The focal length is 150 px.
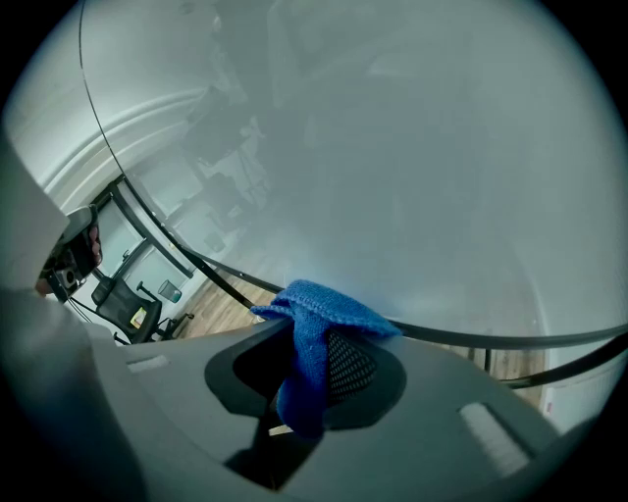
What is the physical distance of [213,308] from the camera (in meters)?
1.252

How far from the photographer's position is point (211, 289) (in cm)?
147.9

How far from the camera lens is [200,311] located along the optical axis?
128.1 centimetres

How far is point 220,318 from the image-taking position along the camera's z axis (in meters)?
1.137

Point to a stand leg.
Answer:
(599, 361)

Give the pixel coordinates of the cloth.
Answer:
(316,319)

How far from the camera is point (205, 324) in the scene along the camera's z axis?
113.6 centimetres
